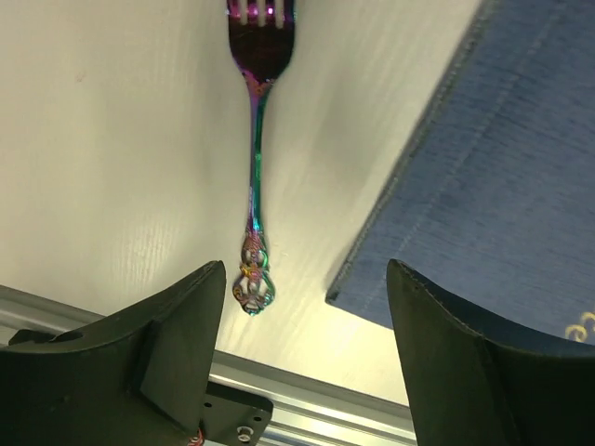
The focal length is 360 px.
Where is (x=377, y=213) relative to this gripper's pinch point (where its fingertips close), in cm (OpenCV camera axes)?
(3.6, -2.4, 2.8)

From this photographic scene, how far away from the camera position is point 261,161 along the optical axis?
6.68 inches

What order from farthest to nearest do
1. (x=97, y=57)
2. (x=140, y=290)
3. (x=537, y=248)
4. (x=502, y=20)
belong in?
(x=140, y=290) > (x=537, y=248) > (x=97, y=57) > (x=502, y=20)

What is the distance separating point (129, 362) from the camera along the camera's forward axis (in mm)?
71

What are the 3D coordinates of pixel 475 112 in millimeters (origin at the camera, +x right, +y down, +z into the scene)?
(70, -45, 146)

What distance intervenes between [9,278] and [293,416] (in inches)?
8.99

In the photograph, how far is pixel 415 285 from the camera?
11.2 cm

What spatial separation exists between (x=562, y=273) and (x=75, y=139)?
0.832ft

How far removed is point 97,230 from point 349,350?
0.562ft

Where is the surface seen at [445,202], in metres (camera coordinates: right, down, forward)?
(0.067, -0.010, 0.170)

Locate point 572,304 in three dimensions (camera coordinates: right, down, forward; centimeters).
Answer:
(14.7, 4.4, 19.6)

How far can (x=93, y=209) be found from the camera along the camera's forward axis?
0.197 metres

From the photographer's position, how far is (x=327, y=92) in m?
0.149

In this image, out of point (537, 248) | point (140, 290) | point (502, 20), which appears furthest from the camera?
point (140, 290)

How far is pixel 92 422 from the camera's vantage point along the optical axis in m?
0.063

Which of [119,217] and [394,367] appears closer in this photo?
[119,217]

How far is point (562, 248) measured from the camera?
17.7 cm

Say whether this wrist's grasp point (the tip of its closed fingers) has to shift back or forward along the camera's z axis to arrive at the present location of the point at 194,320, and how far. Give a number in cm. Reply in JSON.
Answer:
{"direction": "back", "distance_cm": 3.9}

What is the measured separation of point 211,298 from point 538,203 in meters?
0.150

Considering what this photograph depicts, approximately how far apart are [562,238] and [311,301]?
13.4 centimetres

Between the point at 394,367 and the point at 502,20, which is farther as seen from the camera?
the point at 394,367

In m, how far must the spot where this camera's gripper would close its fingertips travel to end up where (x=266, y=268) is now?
0.061

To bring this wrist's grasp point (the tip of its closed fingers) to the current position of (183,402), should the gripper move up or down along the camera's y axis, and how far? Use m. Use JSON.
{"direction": "down", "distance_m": 0.031}

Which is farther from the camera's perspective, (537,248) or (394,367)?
(394,367)

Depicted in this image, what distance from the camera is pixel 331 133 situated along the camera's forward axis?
6.25 inches

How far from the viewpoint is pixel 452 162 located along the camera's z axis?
15.9 cm

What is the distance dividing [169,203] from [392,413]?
229mm
